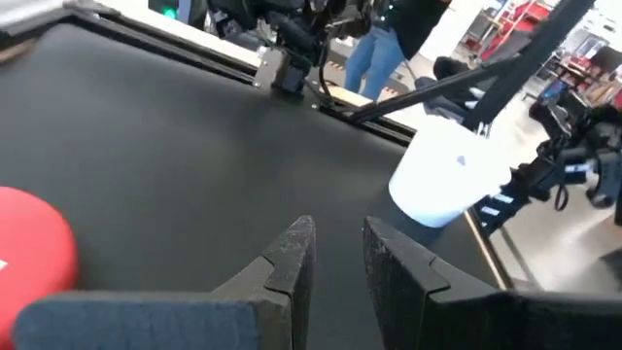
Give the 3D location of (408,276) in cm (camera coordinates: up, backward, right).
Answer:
(-2.1, -6.8, 2.1)

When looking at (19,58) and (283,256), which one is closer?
(283,256)

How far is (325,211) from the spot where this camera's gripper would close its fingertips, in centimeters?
30.0

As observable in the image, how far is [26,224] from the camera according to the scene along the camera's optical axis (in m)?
0.233

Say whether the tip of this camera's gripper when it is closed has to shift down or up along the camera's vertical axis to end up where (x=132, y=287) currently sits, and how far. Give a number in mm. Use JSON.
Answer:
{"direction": "down", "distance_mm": 70}

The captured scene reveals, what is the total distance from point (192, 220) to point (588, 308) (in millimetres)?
329

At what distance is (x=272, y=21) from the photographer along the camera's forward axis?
392mm

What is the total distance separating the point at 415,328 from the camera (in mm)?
66

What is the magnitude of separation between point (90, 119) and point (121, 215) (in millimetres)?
153

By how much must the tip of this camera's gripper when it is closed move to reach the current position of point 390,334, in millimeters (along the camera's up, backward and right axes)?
(-22, 29, 10)

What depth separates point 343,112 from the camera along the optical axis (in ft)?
2.012

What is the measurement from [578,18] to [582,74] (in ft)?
17.492

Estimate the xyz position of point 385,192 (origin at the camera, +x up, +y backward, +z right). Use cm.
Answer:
(-2.4, -49.6, 11.4)

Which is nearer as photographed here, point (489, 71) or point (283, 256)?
point (283, 256)

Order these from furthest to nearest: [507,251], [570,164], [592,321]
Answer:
[507,251], [570,164], [592,321]

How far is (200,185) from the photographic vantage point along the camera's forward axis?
362 mm

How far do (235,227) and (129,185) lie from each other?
0.385 feet

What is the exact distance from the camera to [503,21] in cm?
467.2

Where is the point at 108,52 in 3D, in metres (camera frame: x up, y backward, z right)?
(0.192, -0.479, -0.315)

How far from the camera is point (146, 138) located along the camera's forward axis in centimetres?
38.2

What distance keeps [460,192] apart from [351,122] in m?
0.263

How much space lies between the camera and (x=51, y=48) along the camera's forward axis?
43.7 centimetres

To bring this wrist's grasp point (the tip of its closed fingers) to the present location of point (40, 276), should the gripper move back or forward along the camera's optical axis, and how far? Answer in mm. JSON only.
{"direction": "forward", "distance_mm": 103}

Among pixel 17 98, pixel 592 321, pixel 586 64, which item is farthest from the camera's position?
pixel 586 64

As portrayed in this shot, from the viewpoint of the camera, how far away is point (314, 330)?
0.939ft

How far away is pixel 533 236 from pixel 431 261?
3.000 m

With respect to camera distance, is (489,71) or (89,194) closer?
(89,194)
